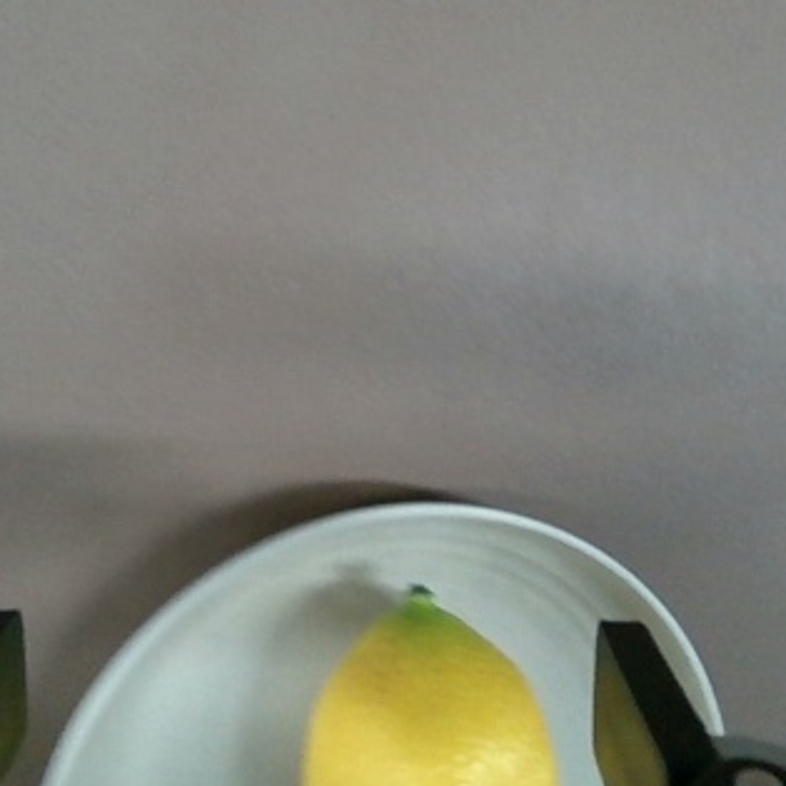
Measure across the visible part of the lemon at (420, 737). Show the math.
True span ≈ 6.1 cm
Endpoints: (308, 737), (550, 737)
Apparent span = 550 - 308 = 242 px
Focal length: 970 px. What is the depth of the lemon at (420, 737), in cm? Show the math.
Depth = focal length · true span / apparent span = 970 · 6.1 / 242 = 24.5 cm
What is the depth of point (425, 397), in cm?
28.1
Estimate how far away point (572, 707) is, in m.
0.29
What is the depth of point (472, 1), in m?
0.28
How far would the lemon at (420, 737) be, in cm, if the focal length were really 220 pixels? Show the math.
Depth = focal length · true span / apparent span = 220 · 6.1 / 242 = 5.5 cm
